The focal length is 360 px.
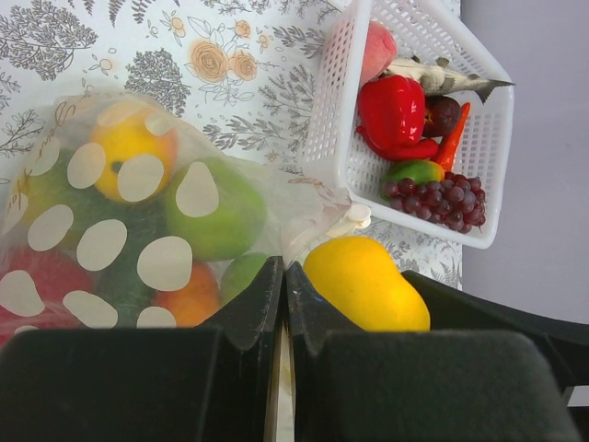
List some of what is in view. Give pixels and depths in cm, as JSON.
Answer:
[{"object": "bag", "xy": [138, 231], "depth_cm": 21.2}]

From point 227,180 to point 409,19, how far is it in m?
0.356

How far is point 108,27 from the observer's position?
0.997ft

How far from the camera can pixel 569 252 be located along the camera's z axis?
1.950ft

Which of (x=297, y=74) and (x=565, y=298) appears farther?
(x=565, y=298)

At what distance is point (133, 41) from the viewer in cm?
31.7

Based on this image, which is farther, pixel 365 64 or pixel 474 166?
pixel 474 166

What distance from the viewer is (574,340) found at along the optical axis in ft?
0.510

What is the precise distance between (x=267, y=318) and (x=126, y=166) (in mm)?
180

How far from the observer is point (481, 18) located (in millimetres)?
663

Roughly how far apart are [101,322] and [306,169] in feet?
0.932

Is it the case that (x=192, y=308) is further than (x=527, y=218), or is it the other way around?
(x=527, y=218)

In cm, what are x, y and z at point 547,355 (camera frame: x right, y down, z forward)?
(11.9, 6.0, 16.3)

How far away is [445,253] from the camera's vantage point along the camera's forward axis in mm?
659

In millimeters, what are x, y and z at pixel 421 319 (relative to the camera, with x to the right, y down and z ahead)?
(64, 46, 173)

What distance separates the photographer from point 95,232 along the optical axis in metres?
0.216

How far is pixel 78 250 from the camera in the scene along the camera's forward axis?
214 mm

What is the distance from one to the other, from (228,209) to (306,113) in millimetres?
275
